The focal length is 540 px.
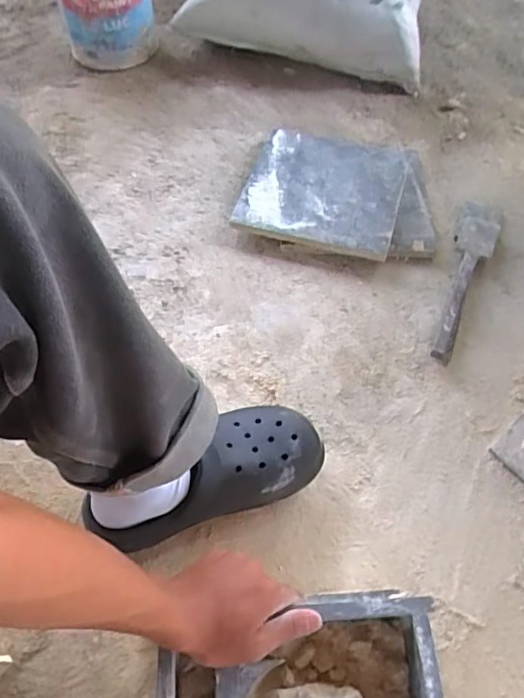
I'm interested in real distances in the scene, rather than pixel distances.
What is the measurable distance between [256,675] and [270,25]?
107.2 cm

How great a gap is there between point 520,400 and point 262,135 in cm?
64.6

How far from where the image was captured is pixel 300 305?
2.632ft

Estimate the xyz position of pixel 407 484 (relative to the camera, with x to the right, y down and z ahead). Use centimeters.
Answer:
(18.0, 16.7, 67.1)

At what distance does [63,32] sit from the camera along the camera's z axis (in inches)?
43.44

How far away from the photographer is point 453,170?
99.0 cm

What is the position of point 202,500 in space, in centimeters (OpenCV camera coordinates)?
(-6.3, 16.0, 57.0)

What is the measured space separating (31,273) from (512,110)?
1.138 metres

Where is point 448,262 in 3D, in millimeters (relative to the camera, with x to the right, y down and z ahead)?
(293, -136, 851)

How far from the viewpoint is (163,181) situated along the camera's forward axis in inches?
37.07

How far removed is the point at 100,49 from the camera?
1068 millimetres

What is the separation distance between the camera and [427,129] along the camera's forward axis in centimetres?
105.0

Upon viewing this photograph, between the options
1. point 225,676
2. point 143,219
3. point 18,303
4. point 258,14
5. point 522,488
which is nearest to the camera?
point 18,303

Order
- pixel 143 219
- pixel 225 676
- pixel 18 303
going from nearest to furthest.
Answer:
pixel 18 303 → pixel 225 676 → pixel 143 219

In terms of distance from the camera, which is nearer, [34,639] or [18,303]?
[18,303]

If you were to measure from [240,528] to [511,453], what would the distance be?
0.358 metres

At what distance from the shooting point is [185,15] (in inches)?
43.06

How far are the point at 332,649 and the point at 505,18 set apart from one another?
141.0 centimetres

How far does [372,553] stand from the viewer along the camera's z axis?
2.025 ft

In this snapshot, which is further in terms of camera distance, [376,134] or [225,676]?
[376,134]

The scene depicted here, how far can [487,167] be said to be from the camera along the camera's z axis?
99.3cm

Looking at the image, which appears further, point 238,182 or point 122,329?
point 238,182

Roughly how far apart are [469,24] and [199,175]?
816 millimetres
